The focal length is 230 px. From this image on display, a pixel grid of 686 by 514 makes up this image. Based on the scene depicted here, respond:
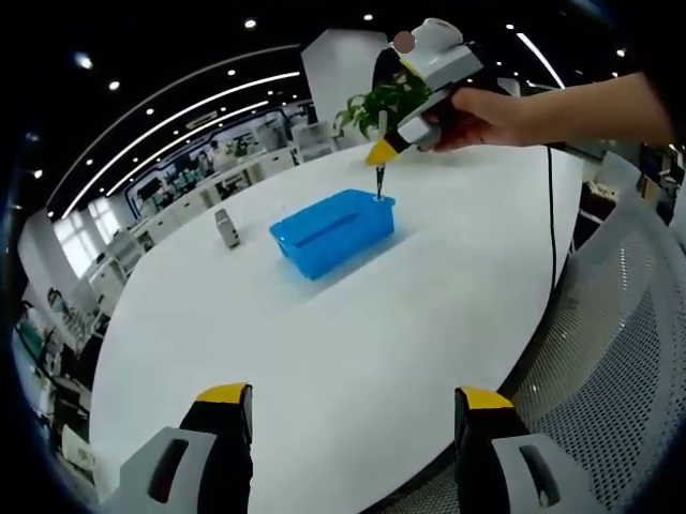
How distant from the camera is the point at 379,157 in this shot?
23.5cm

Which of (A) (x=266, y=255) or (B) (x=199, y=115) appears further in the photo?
(B) (x=199, y=115)

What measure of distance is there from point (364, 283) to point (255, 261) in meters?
0.215

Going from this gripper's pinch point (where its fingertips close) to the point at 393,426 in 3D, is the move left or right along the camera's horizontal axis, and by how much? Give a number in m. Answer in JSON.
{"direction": "right", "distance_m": 0.026}

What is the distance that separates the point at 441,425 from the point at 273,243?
39.2 cm

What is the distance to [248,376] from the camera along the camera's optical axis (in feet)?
0.661

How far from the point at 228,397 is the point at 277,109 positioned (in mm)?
6066

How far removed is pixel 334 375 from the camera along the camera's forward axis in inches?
7.49

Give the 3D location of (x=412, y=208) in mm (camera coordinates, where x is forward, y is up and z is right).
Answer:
(400, 134, 107)

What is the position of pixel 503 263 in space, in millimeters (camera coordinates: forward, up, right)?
(246, 20, 191)

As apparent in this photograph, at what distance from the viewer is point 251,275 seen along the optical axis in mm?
341

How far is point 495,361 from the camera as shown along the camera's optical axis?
0.162 metres

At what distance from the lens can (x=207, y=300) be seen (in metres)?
0.319

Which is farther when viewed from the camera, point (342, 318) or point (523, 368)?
point (342, 318)

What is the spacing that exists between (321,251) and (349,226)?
5.0 centimetres

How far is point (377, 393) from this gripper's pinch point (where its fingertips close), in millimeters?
66

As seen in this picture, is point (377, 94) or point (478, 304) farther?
point (377, 94)

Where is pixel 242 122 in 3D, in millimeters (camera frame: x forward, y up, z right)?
(3897, 3722, -2661)

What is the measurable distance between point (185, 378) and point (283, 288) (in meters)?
0.187

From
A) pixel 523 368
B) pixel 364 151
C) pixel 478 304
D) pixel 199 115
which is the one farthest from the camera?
pixel 199 115

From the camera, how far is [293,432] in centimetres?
15.3

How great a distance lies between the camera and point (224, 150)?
157.47 inches

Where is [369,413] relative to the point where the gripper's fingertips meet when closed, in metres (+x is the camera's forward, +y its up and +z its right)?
(0.042, -0.049, 0.008)

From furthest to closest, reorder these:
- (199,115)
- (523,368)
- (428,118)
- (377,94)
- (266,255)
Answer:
(199,115), (377,94), (266,255), (428,118), (523,368)

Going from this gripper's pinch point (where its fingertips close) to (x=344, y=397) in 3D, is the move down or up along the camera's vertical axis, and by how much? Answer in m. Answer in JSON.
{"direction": "down", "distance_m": 0.041}

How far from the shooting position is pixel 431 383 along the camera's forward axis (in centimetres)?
16.5

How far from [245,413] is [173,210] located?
9.179 feet
